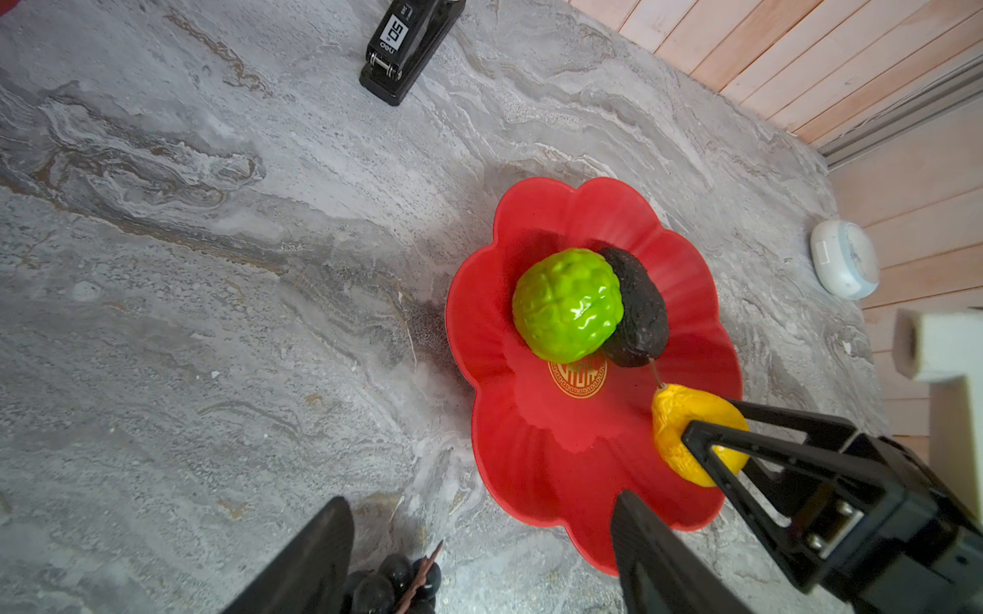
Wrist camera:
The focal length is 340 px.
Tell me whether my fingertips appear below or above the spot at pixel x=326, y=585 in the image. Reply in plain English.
In the image, the fingertips are above the spot at pixel x=326, y=585.

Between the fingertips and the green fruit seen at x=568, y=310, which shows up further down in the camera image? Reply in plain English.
In the camera image, the fingertips appear further down.

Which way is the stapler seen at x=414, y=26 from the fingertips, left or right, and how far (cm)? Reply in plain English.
The left-right offset of the stapler seen at x=414, y=26 with respect to the end effector is 4cm left.

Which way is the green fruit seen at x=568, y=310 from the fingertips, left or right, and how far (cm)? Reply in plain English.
The left-right offset of the green fruit seen at x=568, y=310 with respect to the end effector is 6cm right.

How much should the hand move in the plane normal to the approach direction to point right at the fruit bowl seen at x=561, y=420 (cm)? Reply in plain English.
Aligning the claw with the fruit bowl seen at x=561, y=420 in the gripper frame takes 6cm right and 10cm down.

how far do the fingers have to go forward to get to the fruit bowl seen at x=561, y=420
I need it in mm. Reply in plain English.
The gripper's remaining advance to be level with the fruit bowl seen at x=561, y=420 is 141mm.

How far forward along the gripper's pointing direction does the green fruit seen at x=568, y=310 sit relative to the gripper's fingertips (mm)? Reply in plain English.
The fingertips would draw level with the green fruit seen at x=568, y=310 after a forward move of 129mm.

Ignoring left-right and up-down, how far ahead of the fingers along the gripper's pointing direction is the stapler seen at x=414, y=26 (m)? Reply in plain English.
Measured along the approach axis, the fingertips are short of the stapler seen at x=414, y=26 by 0.24m.

